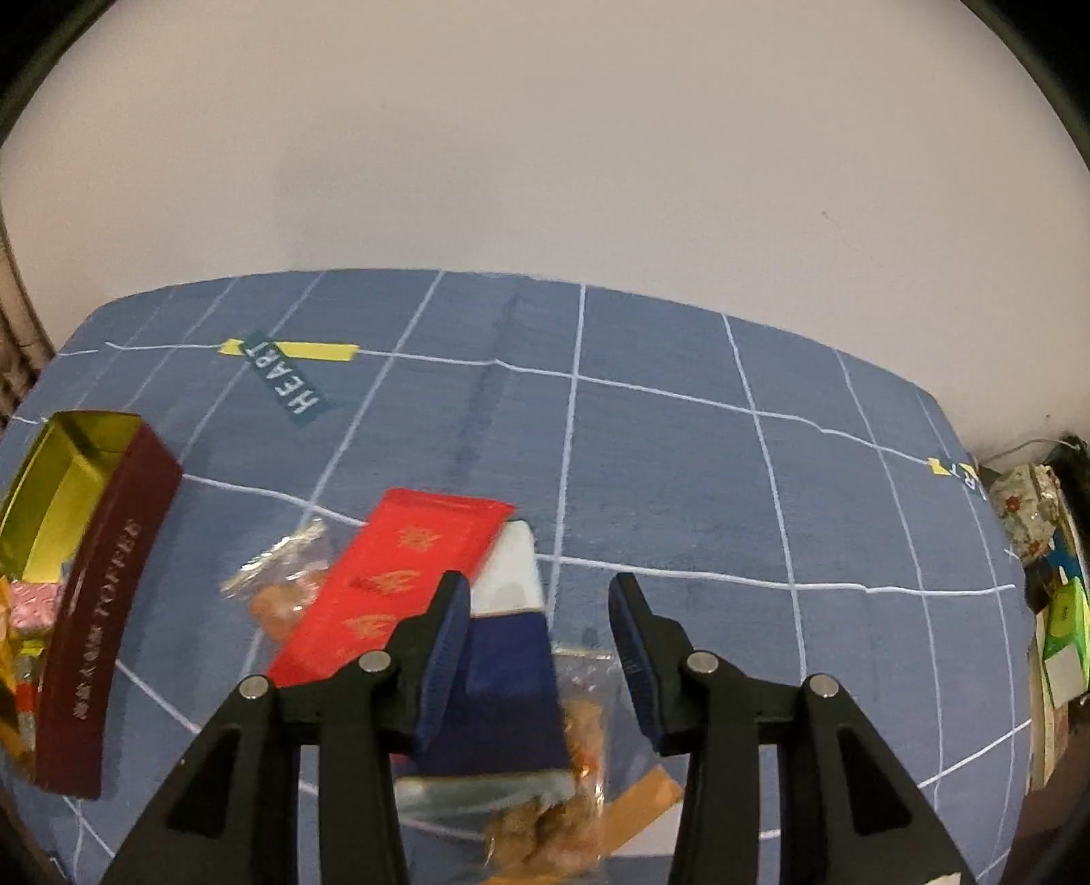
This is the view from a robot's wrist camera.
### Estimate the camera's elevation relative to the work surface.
17.3 centimetres.

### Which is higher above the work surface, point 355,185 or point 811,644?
Point 355,185.

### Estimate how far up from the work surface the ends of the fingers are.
4.8 centimetres.

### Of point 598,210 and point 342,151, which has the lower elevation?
Point 598,210.

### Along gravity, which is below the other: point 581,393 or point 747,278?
Point 581,393.

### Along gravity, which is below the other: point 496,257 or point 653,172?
Point 496,257.

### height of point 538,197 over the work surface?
7.4 centimetres.

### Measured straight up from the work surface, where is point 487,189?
7.9 centimetres.

